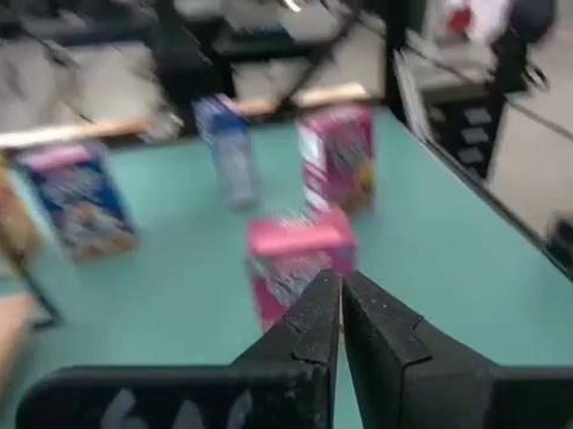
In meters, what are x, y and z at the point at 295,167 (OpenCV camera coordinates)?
(0.014, -0.069, 0.573)

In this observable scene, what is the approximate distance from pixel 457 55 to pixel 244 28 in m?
3.376

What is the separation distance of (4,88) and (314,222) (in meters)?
4.927

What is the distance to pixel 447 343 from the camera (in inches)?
2.48

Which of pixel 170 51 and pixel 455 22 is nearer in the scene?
pixel 170 51

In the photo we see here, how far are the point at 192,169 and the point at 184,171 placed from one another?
13 mm

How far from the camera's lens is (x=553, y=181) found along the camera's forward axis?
6.323 feet

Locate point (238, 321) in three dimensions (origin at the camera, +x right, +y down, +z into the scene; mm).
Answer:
(-44, 98, 354)

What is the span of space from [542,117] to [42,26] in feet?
9.216

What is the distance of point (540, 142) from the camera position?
226.8cm

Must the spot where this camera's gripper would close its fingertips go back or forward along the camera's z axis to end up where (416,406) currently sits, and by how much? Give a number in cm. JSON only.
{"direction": "back", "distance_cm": 5.7}

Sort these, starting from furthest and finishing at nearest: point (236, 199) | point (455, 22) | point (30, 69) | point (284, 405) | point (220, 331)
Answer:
point (30, 69) > point (455, 22) > point (236, 199) > point (220, 331) > point (284, 405)

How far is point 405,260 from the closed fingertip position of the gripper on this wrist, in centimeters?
30.9

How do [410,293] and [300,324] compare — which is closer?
[300,324]

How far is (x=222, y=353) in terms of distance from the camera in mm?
328

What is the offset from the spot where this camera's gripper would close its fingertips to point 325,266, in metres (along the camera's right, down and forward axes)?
(0.011, 0.014, 0.147)

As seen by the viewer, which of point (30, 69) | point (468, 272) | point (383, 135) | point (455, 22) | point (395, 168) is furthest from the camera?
point (30, 69)

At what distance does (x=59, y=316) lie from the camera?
378 mm

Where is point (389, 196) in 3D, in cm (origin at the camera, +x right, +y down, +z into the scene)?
(13.3, -2.4, 49.2)

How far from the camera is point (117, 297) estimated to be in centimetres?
39.5

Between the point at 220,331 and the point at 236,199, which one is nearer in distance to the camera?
the point at 220,331

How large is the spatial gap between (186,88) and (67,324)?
1.330 feet

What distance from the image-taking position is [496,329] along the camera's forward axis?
31.6 cm

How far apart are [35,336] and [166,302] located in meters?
0.119

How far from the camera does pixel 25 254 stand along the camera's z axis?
1.485 ft

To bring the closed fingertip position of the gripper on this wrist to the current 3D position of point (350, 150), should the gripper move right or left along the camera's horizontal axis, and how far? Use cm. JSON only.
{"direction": "right", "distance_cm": 5.4}

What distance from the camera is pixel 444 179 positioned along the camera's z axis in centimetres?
51.4
